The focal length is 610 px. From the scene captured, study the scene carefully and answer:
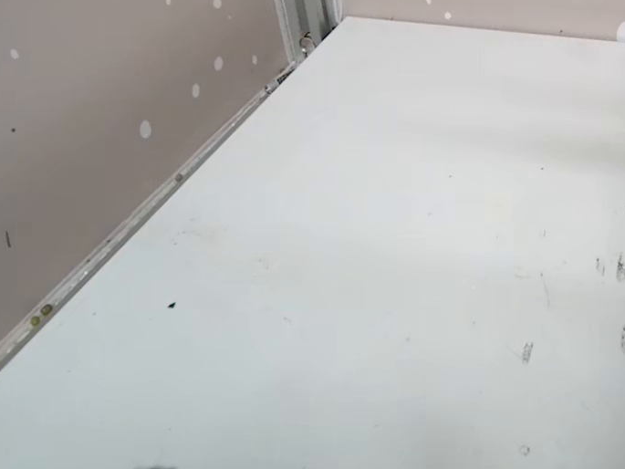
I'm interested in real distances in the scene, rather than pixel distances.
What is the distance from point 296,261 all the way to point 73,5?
0.19 metres

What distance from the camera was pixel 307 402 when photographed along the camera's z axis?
0.826 ft

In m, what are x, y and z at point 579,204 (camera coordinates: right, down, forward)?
(0.134, -0.013, 0.290)

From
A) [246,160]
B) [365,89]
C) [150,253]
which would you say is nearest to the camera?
[150,253]

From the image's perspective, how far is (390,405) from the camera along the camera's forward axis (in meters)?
0.24

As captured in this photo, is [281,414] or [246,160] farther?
[246,160]

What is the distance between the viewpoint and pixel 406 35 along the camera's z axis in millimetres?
455

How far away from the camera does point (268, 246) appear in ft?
1.04

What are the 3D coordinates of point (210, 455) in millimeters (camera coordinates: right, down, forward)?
(-31, 70, 247)

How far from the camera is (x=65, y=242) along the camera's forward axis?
0.40 metres

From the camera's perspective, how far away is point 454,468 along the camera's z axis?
0.713 ft

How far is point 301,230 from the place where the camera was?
322mm

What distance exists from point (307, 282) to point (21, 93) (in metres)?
0.18

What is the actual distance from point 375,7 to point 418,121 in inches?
7.50

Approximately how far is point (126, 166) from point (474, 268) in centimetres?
24.4

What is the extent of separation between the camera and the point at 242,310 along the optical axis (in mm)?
293

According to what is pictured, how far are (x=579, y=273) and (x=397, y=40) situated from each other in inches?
9.86

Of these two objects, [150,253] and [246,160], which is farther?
[246,160]

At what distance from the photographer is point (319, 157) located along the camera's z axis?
363 millimetres

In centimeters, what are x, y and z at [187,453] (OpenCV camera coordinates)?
(-3.9, 7.0, 24.9)

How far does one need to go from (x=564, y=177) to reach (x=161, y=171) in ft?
0.89

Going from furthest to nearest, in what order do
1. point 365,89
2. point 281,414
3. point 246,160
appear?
point 365,89
point 246,160
point 281,414
